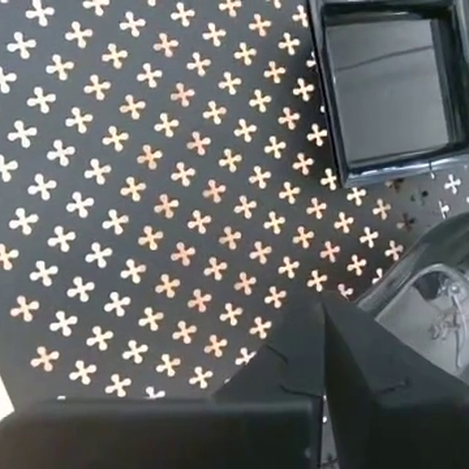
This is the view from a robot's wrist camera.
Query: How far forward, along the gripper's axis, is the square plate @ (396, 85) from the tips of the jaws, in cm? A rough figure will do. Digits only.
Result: 6
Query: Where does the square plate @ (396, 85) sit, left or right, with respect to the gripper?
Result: right
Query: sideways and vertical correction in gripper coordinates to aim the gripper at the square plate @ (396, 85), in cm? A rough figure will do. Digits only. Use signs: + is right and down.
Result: [3, -5]
